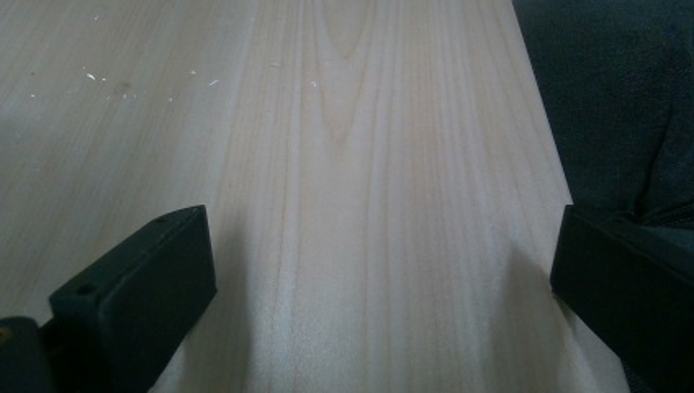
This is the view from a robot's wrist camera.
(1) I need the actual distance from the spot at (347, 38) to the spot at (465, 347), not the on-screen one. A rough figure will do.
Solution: 12 cm
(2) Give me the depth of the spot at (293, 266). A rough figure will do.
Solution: 10 cm
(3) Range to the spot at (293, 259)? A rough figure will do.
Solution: 10 cm
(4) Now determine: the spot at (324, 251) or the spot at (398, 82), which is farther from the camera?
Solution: The spot at (398, 82)
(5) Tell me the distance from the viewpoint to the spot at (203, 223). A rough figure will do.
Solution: 8 cm
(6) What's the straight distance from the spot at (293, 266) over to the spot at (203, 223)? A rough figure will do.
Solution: 3 cm
